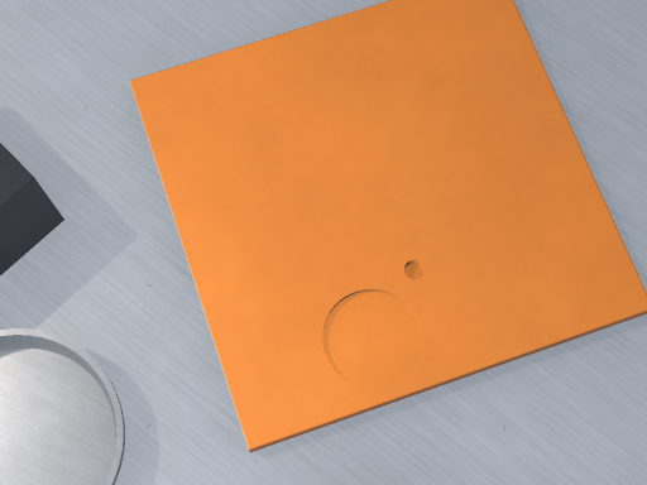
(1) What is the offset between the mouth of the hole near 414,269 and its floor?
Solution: 0.7 cm
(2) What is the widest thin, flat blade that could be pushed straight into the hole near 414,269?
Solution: 0.9 cm
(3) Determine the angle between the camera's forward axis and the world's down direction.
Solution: 17 deg
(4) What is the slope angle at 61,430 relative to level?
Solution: 0 deg
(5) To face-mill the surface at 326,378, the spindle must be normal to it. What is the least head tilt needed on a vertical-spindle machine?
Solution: 0 deg
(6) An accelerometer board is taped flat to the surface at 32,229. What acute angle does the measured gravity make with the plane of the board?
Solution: 0 deg
